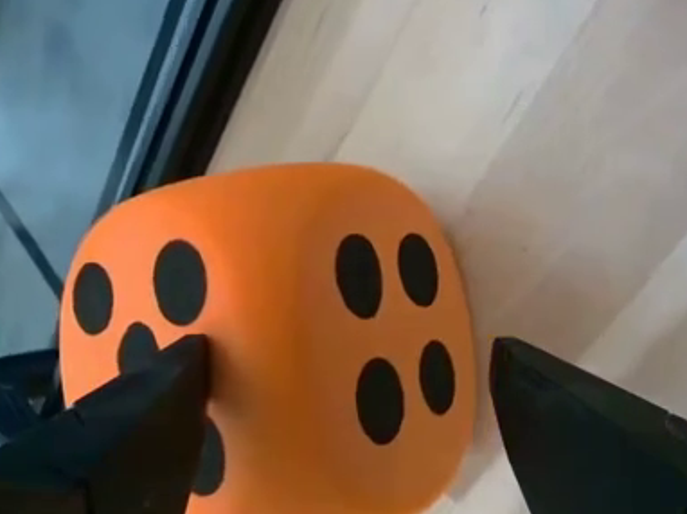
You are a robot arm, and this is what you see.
Operator: The orange die, left or right of the fingertips, and how much? Answer in cm. Tell me briefly.
Robot: About 1.2 cm to the left, I think.
Operator: Where is the orange die vertically relative to where my hand is pointing, in the wrist camera image? Answer in cm. Tell me briefly.
Robot: 1.8 cm up in the tool frame.
Operator: Give the along-axis distance from the fingertip plane to the orange die. Answer in cm. Tell me briefly.
Robot: 0.8 cm or so.
